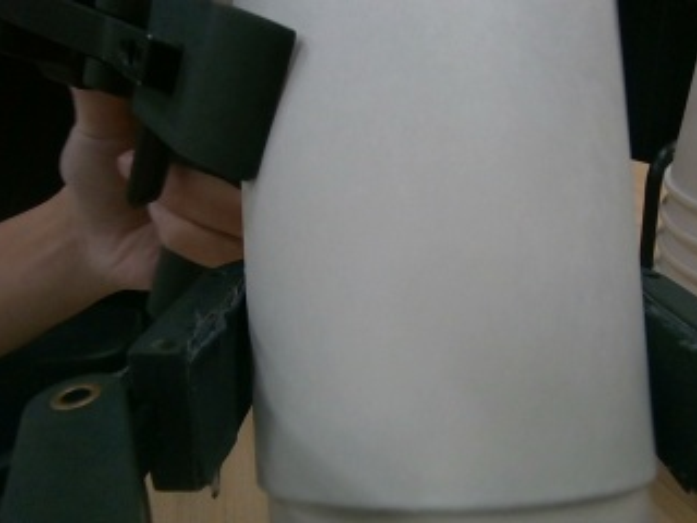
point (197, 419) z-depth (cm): 7
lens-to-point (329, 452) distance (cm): 6
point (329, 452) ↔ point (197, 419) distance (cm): 2
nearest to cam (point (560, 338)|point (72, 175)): point (560, 338)
